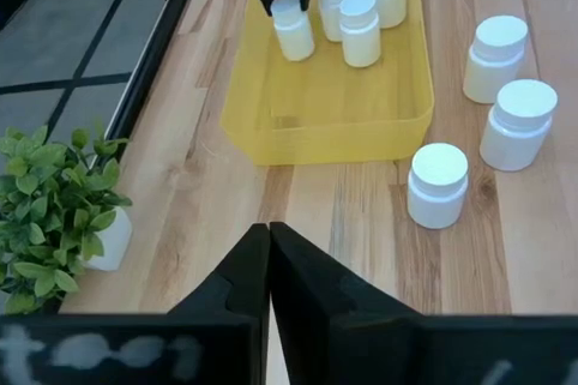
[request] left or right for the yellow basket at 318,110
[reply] Right.
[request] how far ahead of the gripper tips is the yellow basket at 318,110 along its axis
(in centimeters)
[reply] 32.5 centimeters.
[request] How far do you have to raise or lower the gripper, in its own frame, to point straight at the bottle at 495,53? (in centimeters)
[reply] Up 4.0 centimeters.
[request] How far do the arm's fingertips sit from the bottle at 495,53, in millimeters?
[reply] 310 millimeters.
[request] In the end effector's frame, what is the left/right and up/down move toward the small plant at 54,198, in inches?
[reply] Left 6.4 inches / down 2.9 inches.
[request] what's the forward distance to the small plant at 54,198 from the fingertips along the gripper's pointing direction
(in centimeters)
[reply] 19.9 centimeters.
